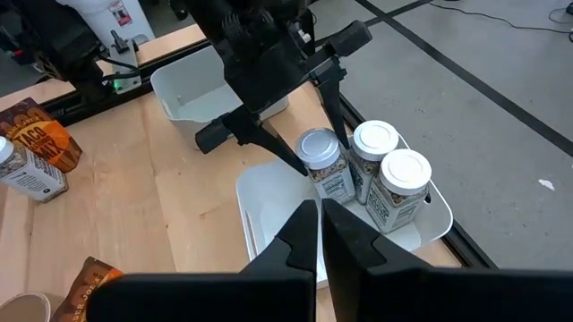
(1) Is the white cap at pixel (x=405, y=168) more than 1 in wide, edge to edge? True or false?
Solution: true
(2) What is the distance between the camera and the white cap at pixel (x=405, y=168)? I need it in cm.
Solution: It's about 26.8 cm away.
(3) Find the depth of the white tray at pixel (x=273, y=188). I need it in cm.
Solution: 35.2 cm, roughly.
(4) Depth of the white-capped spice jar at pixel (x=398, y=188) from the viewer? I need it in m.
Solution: 0.260 m or so.
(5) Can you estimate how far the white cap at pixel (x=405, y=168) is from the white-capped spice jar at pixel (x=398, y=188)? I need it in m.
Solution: Looks like 0.021 m.
